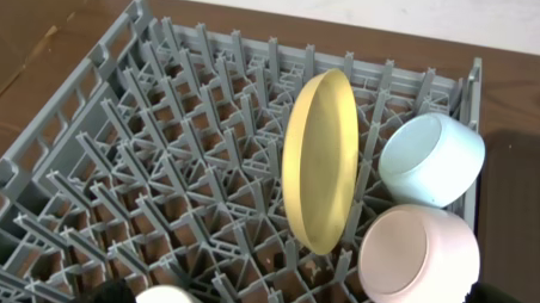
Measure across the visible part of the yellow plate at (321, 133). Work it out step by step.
Real size ≈ 16.6 cm
Opposite edges: (315, 252), (324, 74)
Apparent size = √((324 − 315)² + (252 − 74)²) = 178 px
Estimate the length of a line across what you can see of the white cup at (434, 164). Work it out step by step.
Real size ≈ 10.4 cm
Opposite edges: (387, 141), (471, 183)
Apparent size = √((471 − 387)² + (183 − 141)²) = 94 px
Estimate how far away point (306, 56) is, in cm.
56.5
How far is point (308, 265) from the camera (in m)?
0.44
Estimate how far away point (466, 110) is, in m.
0.47
